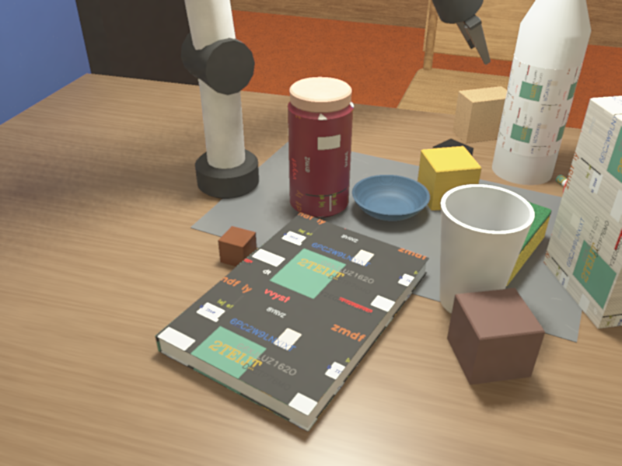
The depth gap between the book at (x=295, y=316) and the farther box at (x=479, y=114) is 300 millimeters.
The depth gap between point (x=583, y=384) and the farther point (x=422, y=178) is 228 millimeters.
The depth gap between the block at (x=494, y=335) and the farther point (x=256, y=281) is 105 millimeters.
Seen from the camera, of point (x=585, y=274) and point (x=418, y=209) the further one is point (x=418, y=209).
